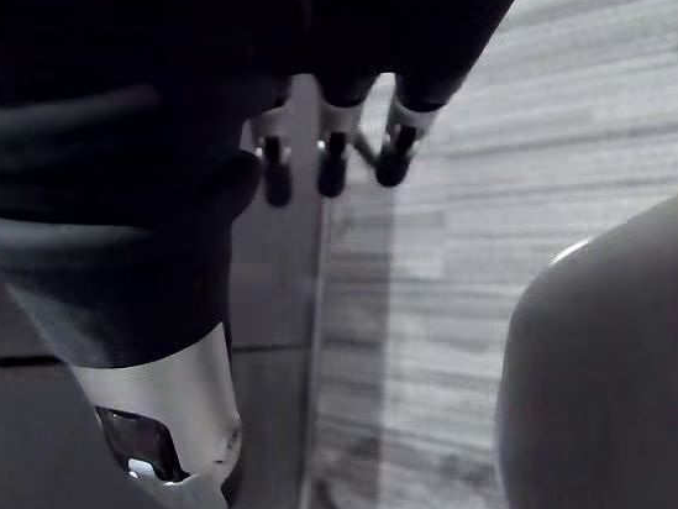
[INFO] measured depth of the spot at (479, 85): 60.5 centimetres
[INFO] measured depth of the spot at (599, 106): 53.1 centimetres
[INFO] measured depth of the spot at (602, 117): 52.8 centimetres
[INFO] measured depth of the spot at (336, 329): 67.6 centimetres
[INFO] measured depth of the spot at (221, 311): 7.7 centimetres
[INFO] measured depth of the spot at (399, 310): 62.2 centimetres
